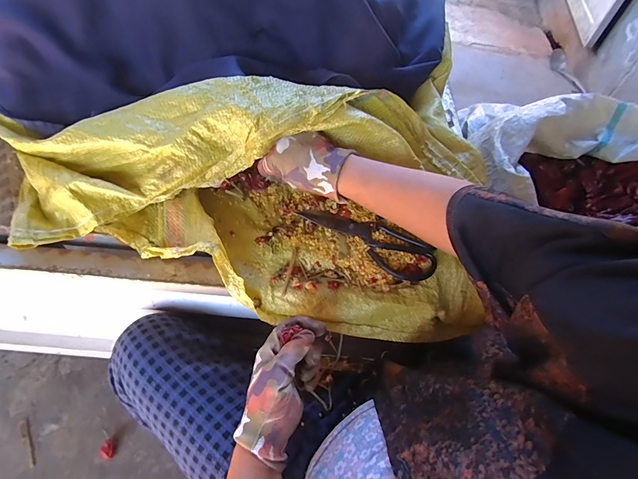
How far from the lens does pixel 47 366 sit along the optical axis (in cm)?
93.0

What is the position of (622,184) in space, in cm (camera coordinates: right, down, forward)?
(61.4, -11.1, 69.1)

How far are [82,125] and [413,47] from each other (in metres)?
0.492

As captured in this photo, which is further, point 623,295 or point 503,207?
point 503,207

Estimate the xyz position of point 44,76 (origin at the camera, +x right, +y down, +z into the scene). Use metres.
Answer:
(-0.383, -0.228, 0.478)

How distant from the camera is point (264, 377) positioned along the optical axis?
33.8cm

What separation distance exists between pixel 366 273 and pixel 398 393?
0.476 ft

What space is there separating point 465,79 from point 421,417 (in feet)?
5.433

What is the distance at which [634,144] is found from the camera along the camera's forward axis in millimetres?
684

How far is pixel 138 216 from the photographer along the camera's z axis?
46.6 centimetres

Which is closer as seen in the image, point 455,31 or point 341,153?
point 341,153

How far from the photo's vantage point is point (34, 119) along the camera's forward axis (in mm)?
470

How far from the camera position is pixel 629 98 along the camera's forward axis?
4.382ft

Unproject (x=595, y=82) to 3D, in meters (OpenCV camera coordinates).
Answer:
(1.163, -0.660, 1.439)

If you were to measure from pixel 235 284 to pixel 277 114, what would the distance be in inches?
8.25

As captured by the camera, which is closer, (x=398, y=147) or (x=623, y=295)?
(x=623, y=295)

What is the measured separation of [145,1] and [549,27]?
2176 millimetres

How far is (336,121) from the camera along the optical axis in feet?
1.381

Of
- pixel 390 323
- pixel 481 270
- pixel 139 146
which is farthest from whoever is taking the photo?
pixel 390 323

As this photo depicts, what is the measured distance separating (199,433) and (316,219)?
29.6 cm

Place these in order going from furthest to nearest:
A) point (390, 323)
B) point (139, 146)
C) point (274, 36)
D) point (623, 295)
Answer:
point (274, 36), point (390, 323), point (139, 146), point (623, 295)

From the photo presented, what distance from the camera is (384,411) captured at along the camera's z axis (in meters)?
0.361

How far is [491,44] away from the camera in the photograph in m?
1.789
